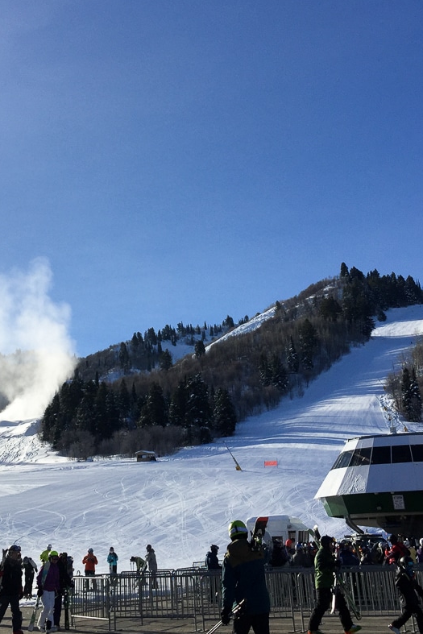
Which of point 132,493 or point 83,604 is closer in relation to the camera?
point 83,604

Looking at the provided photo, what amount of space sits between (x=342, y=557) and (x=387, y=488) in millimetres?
2754

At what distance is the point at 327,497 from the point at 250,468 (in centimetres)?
3263

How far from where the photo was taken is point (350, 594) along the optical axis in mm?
15900

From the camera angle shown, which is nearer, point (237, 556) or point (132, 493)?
point (237, 556)

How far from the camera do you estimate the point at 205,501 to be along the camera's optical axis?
4324cm

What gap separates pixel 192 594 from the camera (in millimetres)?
17757

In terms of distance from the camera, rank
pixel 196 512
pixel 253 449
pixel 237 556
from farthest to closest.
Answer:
pixel 253 449
pixel 196 512
pixel 237 556

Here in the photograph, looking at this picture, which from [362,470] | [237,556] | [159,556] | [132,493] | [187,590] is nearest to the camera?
[237,556]

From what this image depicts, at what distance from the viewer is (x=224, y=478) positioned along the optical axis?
5150 cm

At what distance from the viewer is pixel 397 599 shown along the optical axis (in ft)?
52.8

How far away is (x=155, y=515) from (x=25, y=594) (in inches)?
743

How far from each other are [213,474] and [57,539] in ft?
66.9

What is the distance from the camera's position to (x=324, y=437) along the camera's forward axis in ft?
223

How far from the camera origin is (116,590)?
17.2 metres

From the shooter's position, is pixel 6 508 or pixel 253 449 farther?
pixel 253 449

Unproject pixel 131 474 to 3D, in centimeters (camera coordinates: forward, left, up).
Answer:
(5630, 621, -1220)

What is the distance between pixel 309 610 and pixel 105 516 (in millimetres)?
25762

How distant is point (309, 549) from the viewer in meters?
22.1

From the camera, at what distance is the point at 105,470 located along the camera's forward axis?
59.7 metres

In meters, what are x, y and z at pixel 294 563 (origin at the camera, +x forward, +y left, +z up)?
(20.17, -2.25, -6.72)

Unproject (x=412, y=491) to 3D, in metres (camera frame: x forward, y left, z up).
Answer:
(21.16, -5.74, -4.99)

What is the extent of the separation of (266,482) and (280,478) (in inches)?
48.9
